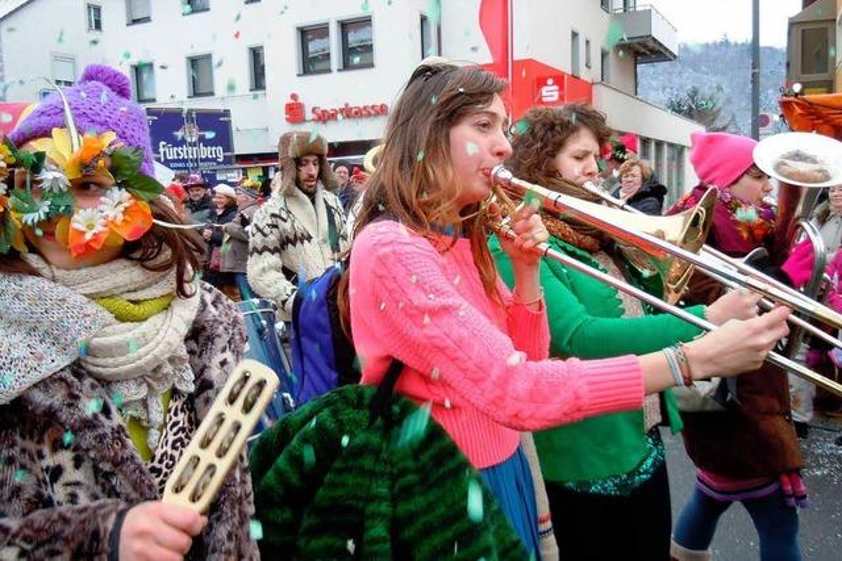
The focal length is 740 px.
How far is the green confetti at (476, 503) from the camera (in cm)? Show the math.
Edges: (474, 480), (474, 522)
Real size ~ 8.1 cm
Apparent size = 522 - 480 = 42 px
Distance = focal length * real size / apparent size = 740 * 8.1 / 42 = 142.7 cm
